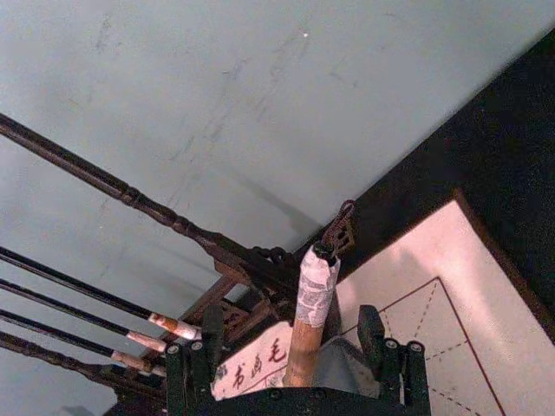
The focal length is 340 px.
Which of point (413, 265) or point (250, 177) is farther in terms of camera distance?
point (250, 177)

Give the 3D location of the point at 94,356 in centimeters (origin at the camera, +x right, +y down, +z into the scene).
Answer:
(-32.9, 27.1, 61.6)

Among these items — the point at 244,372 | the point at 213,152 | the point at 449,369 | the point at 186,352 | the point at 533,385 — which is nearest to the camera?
the point at 186,352

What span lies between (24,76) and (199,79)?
0.518 feet

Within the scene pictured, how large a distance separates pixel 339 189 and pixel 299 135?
0.082 metres

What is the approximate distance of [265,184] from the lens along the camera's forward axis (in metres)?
0.380

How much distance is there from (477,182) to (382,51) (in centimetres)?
13.6

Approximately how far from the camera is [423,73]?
1.003 ft

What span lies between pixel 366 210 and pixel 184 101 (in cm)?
21.2

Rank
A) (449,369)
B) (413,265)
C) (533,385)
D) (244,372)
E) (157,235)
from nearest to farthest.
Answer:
1. (533,385)
2. (449,369)
3. (413,265)
4. (244,372)
5. (157,235)

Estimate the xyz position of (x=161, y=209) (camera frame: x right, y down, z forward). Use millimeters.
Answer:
(-82, 1, 246)

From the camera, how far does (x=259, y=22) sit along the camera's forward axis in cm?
28.0

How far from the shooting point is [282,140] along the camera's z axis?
0.347 m

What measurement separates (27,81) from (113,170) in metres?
0.108

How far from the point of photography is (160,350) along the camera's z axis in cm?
33.2

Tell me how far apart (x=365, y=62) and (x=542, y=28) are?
146 millimetres

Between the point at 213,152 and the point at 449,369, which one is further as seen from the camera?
the point at 213,152

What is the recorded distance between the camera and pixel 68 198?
0.392 metres

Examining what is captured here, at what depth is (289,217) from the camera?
0.411 metres

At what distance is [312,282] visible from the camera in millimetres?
132

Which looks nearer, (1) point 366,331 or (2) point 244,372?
(1) point 366,331

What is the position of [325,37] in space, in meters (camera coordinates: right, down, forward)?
(0.042, -0.145, 0.288)

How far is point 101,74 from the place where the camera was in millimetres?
305
